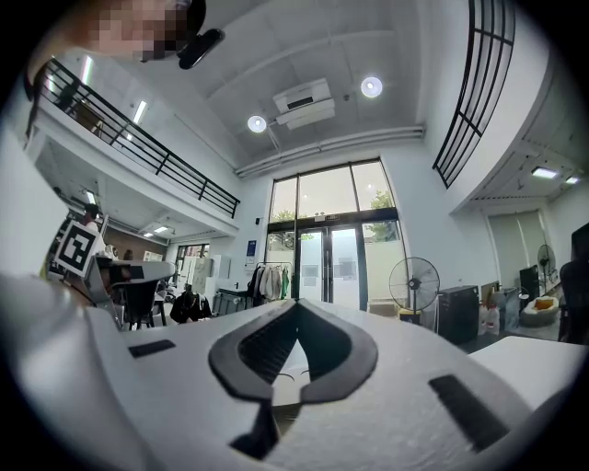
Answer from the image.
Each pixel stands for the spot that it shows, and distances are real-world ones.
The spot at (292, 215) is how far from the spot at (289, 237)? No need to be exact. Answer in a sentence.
My estimate is 2 ft.
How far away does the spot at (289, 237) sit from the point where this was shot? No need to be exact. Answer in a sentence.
That's 13 ft.
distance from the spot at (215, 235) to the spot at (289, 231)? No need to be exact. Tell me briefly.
About 10 ft, straight-line.
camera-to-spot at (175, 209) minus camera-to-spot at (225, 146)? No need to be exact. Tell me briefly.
Close to -5 ft.
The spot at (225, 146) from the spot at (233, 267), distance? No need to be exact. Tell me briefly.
Around 14 ft.
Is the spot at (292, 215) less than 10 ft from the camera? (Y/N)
N
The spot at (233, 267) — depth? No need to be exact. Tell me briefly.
13 ft or so.
